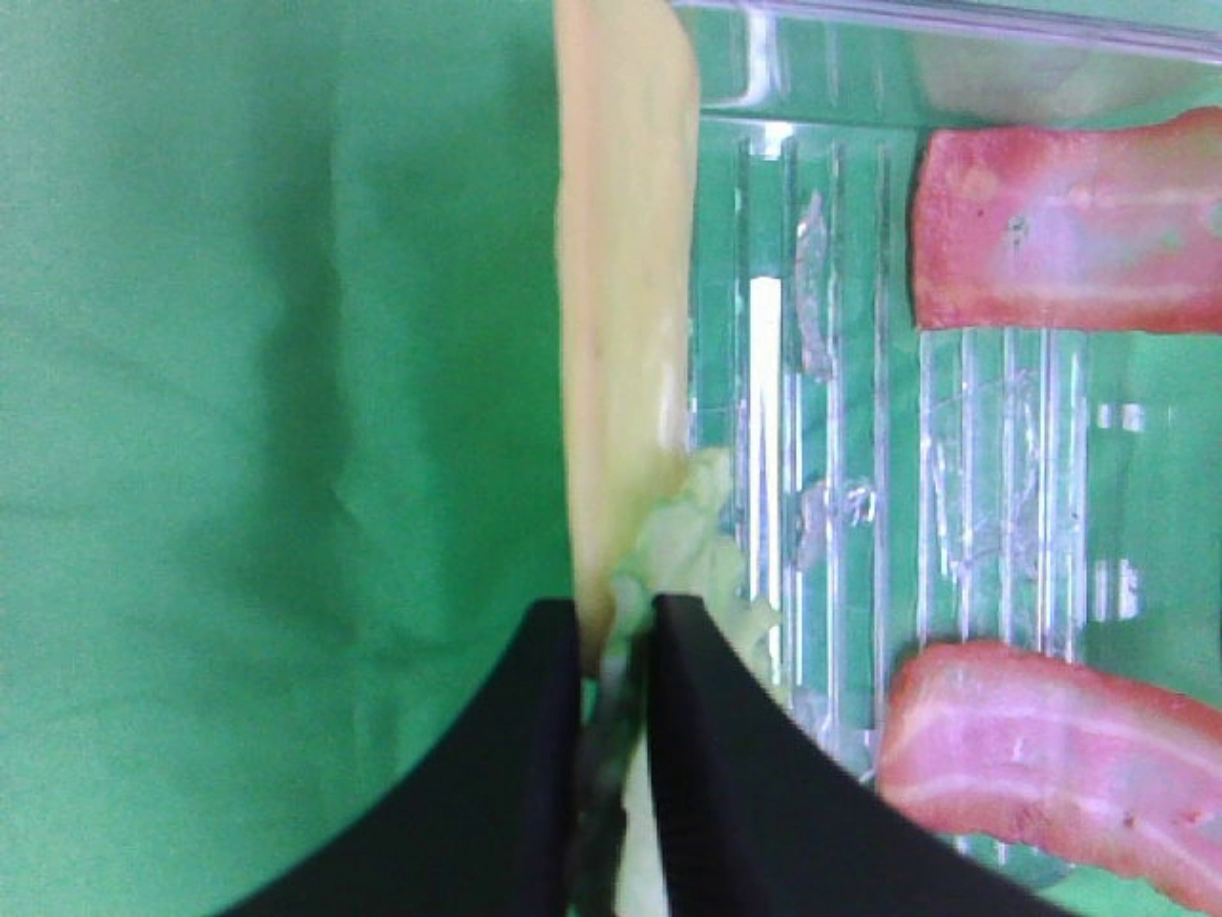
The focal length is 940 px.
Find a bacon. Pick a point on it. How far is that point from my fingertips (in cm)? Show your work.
Where the fingertips would meet: pixel (606, 664), depth ≈ 12.1 cm
Bacon: pixel (1020, 746), depth ≈ 21.0 cm
Forward = object depth − fingertip depth = 21.0 − 12.1 = 8.9 cm
Right of the fingertips ≈ 9.2 cm
Down from the fingertips ≈ 4.1 cm
Distance = √(forward² + right² + down²) = √(8.9² + 9.2² + 4.1²) = 13.4 cm
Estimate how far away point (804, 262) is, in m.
0.197
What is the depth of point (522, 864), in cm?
6.5
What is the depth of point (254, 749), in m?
0.171
